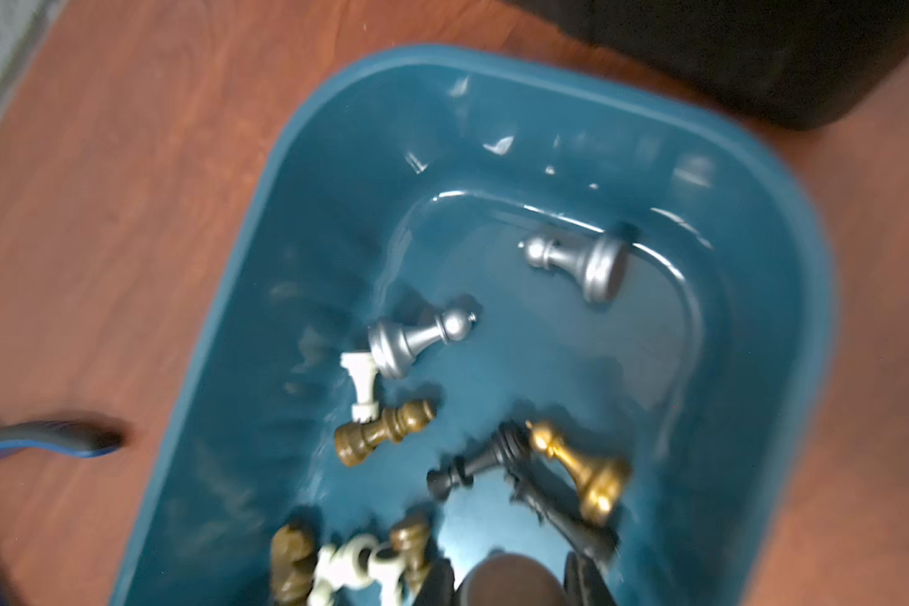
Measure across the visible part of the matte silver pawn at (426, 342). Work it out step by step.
Physical size ≈ 3.8 cm
Edge pixels: (370, 351), (465, 337)
Size in the image = √((465 - 370)² + (351 - 337)²) = 96 px
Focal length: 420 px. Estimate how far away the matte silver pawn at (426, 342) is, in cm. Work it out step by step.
Depth = focal length · physical size / size in the image = 420 · 3.8 / 96 = 16.6 cm
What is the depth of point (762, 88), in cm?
14.2
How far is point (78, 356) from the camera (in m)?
0.218
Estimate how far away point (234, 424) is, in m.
0.152
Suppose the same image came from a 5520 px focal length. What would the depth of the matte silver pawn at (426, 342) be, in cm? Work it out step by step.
Depth = focal length · physical size / size in the image = 5520 · 3.8 / 96 = 218.5 cm
